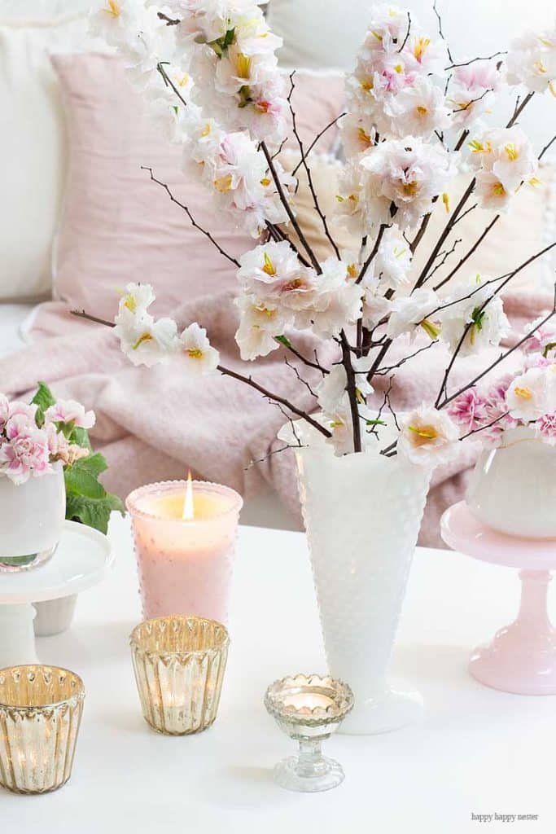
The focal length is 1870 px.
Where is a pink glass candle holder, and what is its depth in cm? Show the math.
Position in the image: (184, 547)
Endpoints: (182, 480), (187, 614)
Span in pixels = √((187 − 182)² + (614 − 480)²) = 134 px
Actual span ≈ 11.5 cm
Depth = focal length × actual span ÷ span in pixels = 1870 × 11.5 ÷ 134 = 160.5 cm
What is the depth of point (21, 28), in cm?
329.0
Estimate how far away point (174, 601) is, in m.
1.612
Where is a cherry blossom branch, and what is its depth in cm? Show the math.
Position in the image: (235, 375)
Endpoints: (72, 310), (330, 432)
Span in pixels = √((330 − 72)² + (432 − 310)²) = 285 px
Actual span ≈ 21.1 cm
Depth = focal length × actual span ÷ span in pixels = 1870 × 21.1 ÷ 285 = 138.4 cm
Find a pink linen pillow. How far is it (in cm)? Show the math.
Position in the image: (135, 204)
Endpoints: (67, 302), (298, 76)
Span in pixels = √((298 − 67)² + (302 − 76)²) = 323 px
Actual span ≈ 53.6 cm
Depth = focal length × actual span ÷ span in pixels = 1870 × 53.6 ÷ 323 = 310.3 cm
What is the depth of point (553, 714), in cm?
150.8
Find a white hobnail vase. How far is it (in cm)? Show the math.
Position in the image: (363, 569)
Endpoints: (353, 454), (374, 732)
Span in pixels = √((374 − 353)² + (732 − 454)²) = 279 px
Actual span ≈ 21.6 cm
Depth = focal length × actual span ÷ span in pixels = 1870 × 21.6 ÷ 279 = 144.8 cm
